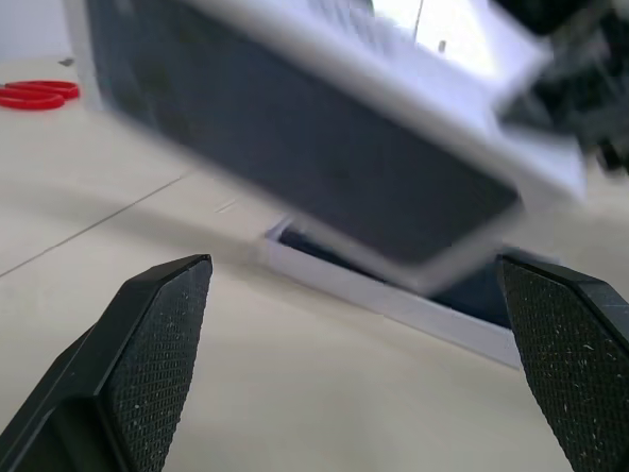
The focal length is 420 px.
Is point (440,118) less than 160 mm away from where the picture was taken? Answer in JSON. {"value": true}
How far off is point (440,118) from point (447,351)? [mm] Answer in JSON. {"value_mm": 144}
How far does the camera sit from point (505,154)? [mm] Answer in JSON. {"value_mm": 120}
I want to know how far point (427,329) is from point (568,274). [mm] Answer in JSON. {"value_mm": 156}
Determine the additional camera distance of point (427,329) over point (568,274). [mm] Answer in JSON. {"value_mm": 149}
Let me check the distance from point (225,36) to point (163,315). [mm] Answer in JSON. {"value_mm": 87}
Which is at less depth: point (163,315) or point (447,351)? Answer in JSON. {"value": "point (163,315)"}
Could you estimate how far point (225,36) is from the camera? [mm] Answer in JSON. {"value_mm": 122}
